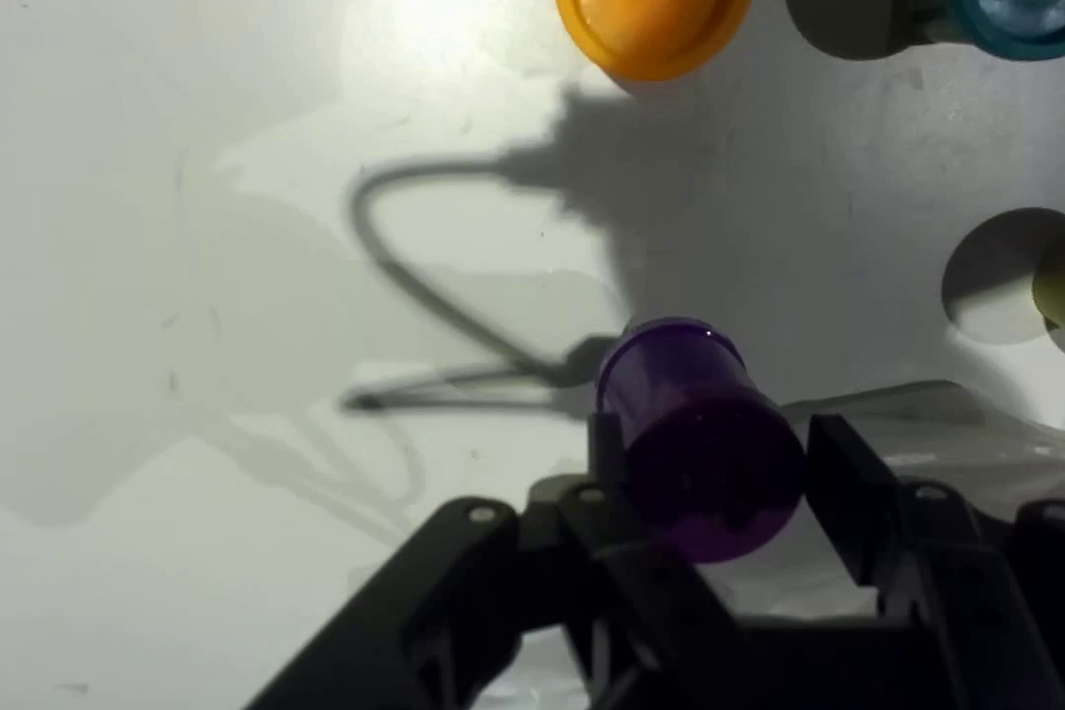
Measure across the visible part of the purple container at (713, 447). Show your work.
Actual size ≈ 6.7 cm
Opposite edges: (623, 336), (764, 543)
Apparent size = √((764 - 623)² + (543 - 336)²) = 250 px
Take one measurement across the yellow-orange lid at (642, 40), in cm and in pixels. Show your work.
Actual size ≈ 4.0 cm
Opposite edges: (573, 40), (729, 40)
Apparent size = 729 - 573 = 156 px
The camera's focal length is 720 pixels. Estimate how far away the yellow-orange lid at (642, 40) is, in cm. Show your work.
Distance from the camera = focal length × actual size / apparent size = 720 × 4.0 / 156 = 18.5 cm
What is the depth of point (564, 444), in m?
0.293
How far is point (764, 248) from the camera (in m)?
0.264
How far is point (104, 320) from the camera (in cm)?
27.2
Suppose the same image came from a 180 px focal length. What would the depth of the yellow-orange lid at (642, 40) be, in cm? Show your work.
Distance from the camera = focal length × actual size / apparent size = 180 × 4.0 / 156 = 4.6 cm
